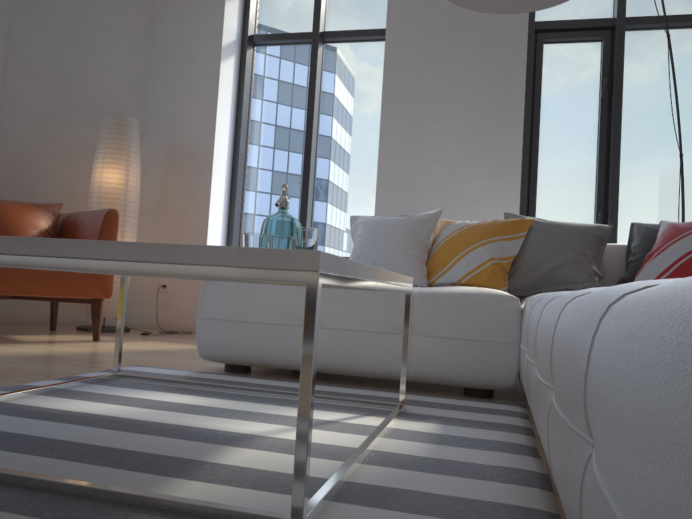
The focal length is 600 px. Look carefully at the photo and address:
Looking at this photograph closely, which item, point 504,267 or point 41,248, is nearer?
point 41,248

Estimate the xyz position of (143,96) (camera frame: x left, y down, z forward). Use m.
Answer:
(1.63, -1.32, 4.83)

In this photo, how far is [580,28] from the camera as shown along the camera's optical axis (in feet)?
14.6

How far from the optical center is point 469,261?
288cm

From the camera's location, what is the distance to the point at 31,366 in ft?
8.01

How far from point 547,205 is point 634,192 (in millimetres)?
604

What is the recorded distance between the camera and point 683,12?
14.2 feet

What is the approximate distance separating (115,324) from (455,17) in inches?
135

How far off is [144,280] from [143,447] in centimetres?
359

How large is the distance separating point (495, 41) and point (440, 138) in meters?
0.77

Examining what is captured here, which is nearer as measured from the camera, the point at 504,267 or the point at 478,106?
the point at 504,267

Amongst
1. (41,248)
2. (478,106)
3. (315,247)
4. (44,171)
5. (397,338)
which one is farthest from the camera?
(44,171)

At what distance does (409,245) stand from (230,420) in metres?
1.62

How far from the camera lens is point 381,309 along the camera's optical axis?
2.38 metres

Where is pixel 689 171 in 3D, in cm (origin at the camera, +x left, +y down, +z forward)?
(-244, -63, 426)

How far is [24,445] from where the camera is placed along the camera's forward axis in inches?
50.6

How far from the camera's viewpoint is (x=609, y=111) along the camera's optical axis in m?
4.39

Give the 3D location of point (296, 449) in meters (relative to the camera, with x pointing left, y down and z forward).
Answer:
(0.08, 0.29, 0.92)

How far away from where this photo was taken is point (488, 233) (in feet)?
9.69

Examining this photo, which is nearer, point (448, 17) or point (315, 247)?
point (315, 247)

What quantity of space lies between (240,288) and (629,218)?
10.1ft

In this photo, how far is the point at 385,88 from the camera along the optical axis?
14.3 feet

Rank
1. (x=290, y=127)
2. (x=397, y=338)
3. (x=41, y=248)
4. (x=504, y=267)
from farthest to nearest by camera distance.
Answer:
(x=290, y=127)
(x=504, y=267)
(x=397, y=338)
(x=41, y=248)
